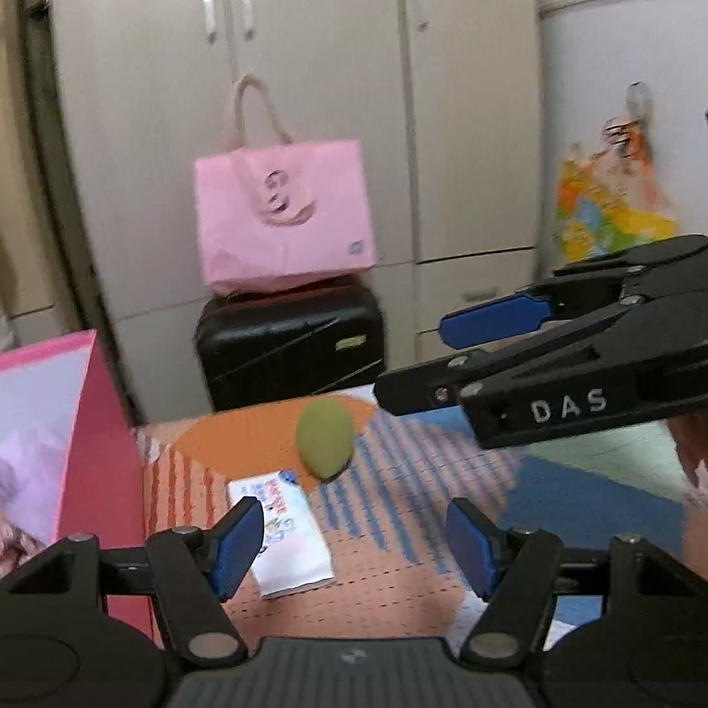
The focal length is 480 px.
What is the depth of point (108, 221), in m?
0.833
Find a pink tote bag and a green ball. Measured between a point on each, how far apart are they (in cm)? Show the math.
Pink tote bag: pixel (282, 215), depth ≈ 81.8 cm
Green ball: pixel (325, 432), depth ≈ 31.1 cm
Offset in the image plane ≈ 36.5 cm
Depth offset = 81.8 - 31.1 = 50.7 cm
Total distance = sqrt(offset in the image plane^2 + depth offset^2) = sqrt(36.5^2 + 50.7^2) = 62.5 cm
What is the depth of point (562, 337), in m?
0.131
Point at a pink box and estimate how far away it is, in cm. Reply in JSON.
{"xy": [57, 383], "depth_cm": 27.8}
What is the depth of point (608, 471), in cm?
29.7
